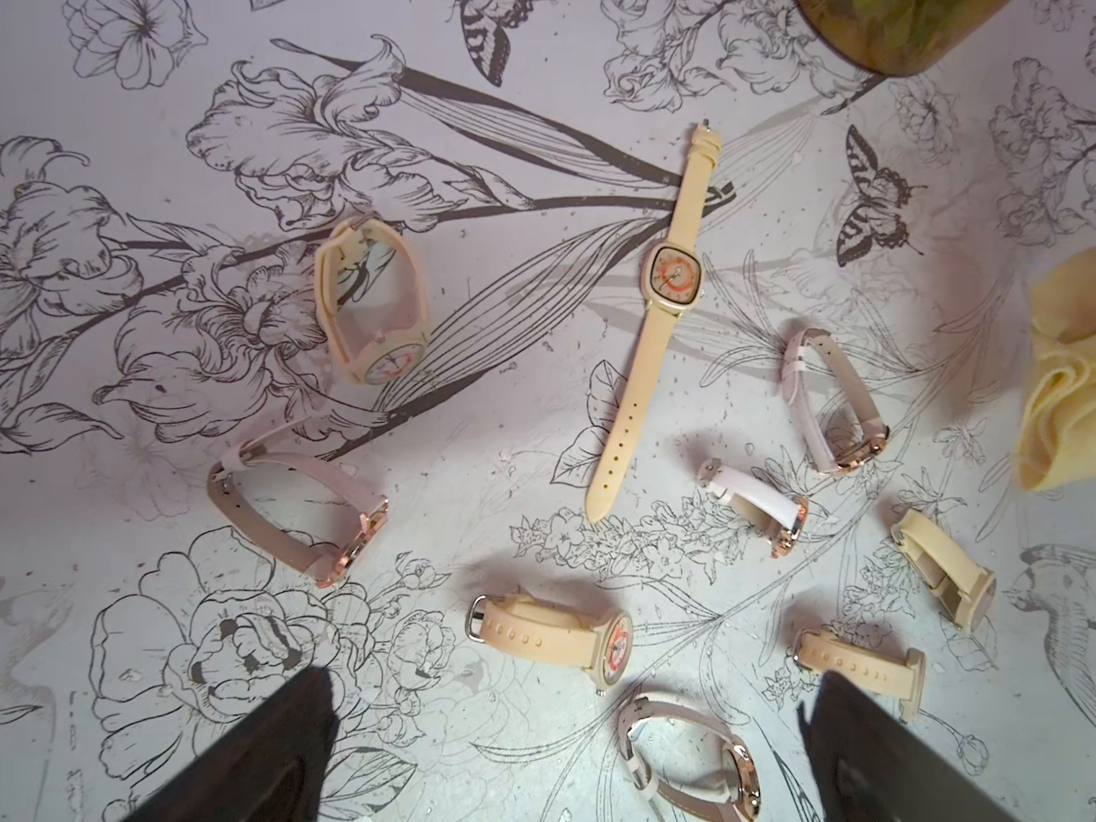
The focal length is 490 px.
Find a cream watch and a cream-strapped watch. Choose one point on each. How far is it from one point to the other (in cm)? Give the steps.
Cream watch: pixel (958, 581), depth ≈ 26.1 cm
Cream-strapped watch: pixel (670, 280), depth ≈ 26.3 cm
Offset across the image ≈ 21.8 cm
Depth offset = 26.3 - 26.1 = 0.2 cm
Total distance = sqrt(offset across the image^2 + depth offset^2) = sqrt(21.8^2 + 0.2^2) = 21.8 cm
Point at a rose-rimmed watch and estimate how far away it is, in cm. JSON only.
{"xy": [737, 812], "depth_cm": 23.0}
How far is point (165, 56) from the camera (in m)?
0.23
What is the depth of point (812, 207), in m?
0.30
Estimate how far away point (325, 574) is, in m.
0.20
